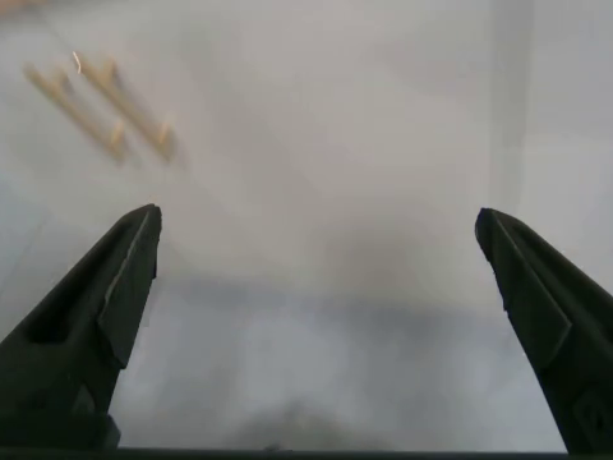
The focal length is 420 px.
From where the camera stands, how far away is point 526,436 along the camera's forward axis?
705 mm

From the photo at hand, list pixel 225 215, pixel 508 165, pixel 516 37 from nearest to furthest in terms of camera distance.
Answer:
pixel 516 37 → pixel 508 165 → pixel 225 215

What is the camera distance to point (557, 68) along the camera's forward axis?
12.22 inches

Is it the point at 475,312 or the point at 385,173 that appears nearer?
the point at 385,173

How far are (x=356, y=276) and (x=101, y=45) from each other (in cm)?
52.6

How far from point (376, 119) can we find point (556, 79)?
14.7 centimetres

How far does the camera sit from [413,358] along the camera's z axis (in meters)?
0.833

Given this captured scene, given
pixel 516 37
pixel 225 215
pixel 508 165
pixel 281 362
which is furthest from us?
pixel 281 362

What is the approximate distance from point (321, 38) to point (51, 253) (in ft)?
2.565

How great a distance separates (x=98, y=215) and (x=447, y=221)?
649mm

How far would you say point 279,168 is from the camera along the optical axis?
511mm

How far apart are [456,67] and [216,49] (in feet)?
0.672

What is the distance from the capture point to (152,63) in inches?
15.92

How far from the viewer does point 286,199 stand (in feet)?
1.887

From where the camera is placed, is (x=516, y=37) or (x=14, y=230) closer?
(x=516, y=37)

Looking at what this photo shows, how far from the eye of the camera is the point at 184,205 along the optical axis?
66.9 cm

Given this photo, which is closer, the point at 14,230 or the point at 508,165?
the point at 508,165

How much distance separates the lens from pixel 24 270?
811mm

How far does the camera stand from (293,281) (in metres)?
0.851

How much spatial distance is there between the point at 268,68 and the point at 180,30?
8.3cm

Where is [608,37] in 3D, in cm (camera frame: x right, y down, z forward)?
(20.2, -12.9, 28.4)

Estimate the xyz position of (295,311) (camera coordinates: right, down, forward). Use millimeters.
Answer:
(-26, 189, 973)

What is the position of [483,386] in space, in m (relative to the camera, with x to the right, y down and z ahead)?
(0.321, 0.284, 0.764)
